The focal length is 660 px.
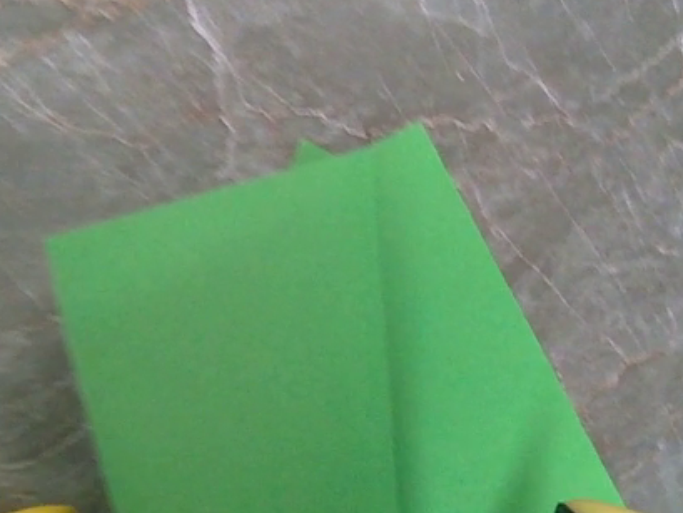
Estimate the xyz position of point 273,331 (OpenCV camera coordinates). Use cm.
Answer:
(-1.3, 1.4, 12.3)

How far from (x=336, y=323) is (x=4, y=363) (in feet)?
0.20

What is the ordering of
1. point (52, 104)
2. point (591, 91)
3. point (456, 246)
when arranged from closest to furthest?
point (52, 104) < point (456, 246) < point (591, 91)

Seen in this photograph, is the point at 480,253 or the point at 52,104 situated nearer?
the point at 52,104

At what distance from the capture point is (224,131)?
0.13m

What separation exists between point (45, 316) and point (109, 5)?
0.06m

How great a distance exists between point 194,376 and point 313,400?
2.3 centimetres

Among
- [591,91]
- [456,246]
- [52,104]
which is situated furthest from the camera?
[591,91]

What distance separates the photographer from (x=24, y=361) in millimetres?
105

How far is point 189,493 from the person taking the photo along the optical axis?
0.11 metres

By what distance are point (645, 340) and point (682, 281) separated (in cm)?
2.1

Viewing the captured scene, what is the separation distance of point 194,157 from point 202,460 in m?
0.06

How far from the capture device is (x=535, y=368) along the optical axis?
145mm

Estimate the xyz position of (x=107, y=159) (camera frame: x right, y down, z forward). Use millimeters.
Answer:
(-43, -18, 118)

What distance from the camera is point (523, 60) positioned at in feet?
0.54

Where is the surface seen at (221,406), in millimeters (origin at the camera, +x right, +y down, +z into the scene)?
(-22, 27, 116)

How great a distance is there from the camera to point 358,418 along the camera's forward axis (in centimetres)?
12.6

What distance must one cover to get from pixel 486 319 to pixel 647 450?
0.05m

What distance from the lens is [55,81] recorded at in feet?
0.39

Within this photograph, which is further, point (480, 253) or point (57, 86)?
point (480, 253)

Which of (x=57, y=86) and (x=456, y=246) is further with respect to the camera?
(x=456, y=246)

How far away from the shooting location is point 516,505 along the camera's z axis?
136 millimetres

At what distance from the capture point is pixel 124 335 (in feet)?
0.37
